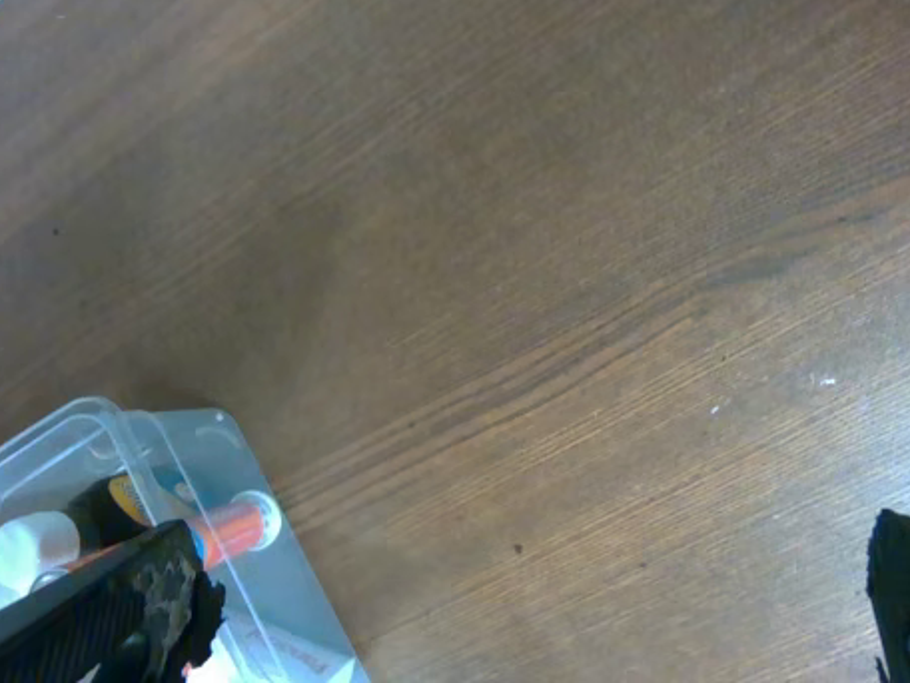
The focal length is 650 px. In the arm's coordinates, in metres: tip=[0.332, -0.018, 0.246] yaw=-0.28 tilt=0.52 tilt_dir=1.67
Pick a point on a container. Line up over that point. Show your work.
Container: pixel (96, 442)
Where the gripper would land: (611, 410)
Offset right in the picture ≈ -0.244 m
Offset up in the picture ≈ -0.015 m
Picture right, in the arm's axes = (cos(yaw), sin(yaw)) = (cos(-0.28), sin(-0.28)) = (0.961, -0.276)
Picture up, in the arm's axes = (-sin(yaw), cos(yaw)) = (0.276, 0.961)
Move = offset right × picture right + offset up × picture up = -0.244 × (0.961, -0.276) + (-0.015) × (0.276, 0.961) = (-0.239, 0.053) m
Target = tip + move = (0.332, -0.018) + (-0.239, 0.053) = (0.093, 0.035) m
Length of the move = √((-0.239)² + 0.053²) = 0.245 m
Lined up to begin with (within 0.02 m)? 0.245 ≥ 0.02, so no
